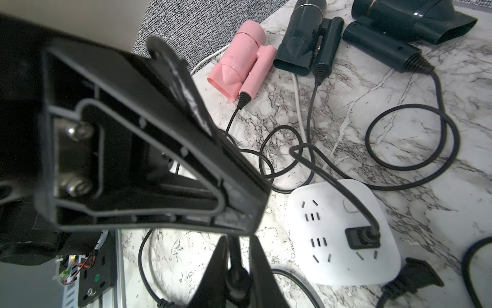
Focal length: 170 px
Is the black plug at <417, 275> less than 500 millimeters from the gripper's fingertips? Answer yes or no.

Yes.

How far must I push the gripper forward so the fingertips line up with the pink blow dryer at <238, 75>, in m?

0.320 meters.

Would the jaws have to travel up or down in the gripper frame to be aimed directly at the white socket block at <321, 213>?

Down.

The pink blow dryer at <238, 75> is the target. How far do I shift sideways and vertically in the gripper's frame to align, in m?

0.006 meters to the left, 0.057 meters up.

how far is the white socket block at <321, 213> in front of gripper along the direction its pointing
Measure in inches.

3.5 inches.

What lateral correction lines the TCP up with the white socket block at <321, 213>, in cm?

9.5 centimeters to the right.

